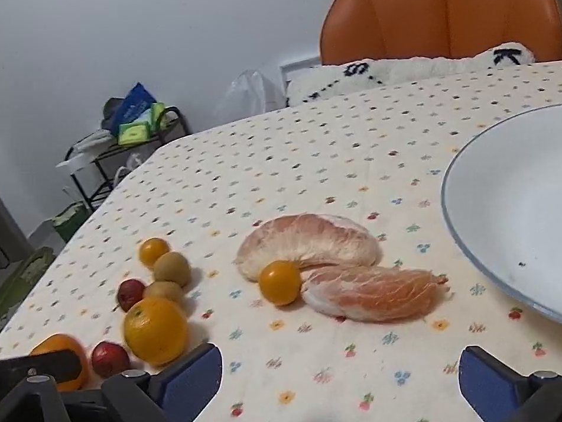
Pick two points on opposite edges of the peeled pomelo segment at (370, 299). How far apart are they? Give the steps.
Actual size ≈ 2.7 cm
Edges: (370, 321), (372, 267)
Apparent size = √((372 − 370)² + (321 − 267)²) = 54 px
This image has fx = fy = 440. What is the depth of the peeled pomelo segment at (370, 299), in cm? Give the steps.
Depth = focal length × actual size ÷ apparent size = 440 × 2.7 ÷ 54 = 22.0 cm
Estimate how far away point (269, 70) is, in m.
1.686
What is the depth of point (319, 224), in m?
0.268
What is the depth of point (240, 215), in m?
0.342
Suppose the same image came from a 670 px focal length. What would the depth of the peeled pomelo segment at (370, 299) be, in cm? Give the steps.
Depth = focal length × actual size ÷ apparent size = 670 × 2.7 ÷ 54 = 33.5 cm
